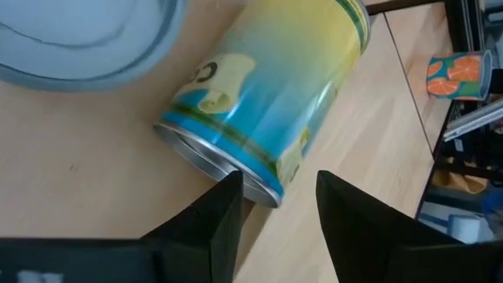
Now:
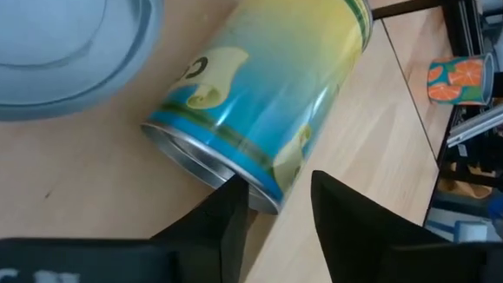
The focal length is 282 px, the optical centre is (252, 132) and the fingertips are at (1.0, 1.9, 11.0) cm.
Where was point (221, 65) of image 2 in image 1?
[230, 71]
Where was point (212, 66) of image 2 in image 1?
[221, 72]
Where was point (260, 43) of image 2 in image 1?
[266, 50]
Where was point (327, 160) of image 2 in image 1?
[323, 152]
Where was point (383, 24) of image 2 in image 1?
[385, 19]
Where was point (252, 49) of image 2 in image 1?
[258, 55]
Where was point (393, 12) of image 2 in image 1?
[396, 6]
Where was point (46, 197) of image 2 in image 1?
[71, 168]
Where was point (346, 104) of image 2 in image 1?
[345, 98]
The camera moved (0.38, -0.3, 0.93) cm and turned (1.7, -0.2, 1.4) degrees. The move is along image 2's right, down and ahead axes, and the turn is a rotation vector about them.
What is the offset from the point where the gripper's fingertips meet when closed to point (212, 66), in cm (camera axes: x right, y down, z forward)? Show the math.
Match in image 1: (221, 72)
Lens distortion: too large to triangulate
Depth ≈ 10.3 cm
Right of the camera = (x - centre x) · depth / focal length = (212 - 252) · 10.3 / 282 = -1.5 cm
Down from the camera = (y - centre y) · depth / focal length = (66 - 132) · 10.3 / 282 = -2.4 cm
From the fingertips = (right, down, depth) - fingertips = (-1.5, -2.4, 10.3) - (1.0, 1.9, 11.0) = (-2.5, -4.3, -0.7) cm
Between the fingers? no
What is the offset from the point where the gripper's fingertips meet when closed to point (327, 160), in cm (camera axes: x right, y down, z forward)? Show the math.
Match in image 1: (323, 152)
Lens distortion: small
Without the rotation = (323, 152) rotated by (-1.7, 0.2, -1.4) degrees = (325, 159)
Shift in x = 325 - 327 = -2 px, too small to triangulate
Depth ≈ 15.4 cm
Right of the camera = (x - centre x) · depth / focal length = (327 - 252) · 15.4 / 282 = 4.1 cm
Down from the camera = (y - centre y) · depth / focal length = (160 - 132) · 15.4 / 282 = 1.5 cm
From the fingertips = (right, down, depth) - fingertips = (4.1, 1.5, 15.4) - (1.0, 1.9, 11.0) = (3.1, -0.4, 4.4) cm
Between the fingers? no
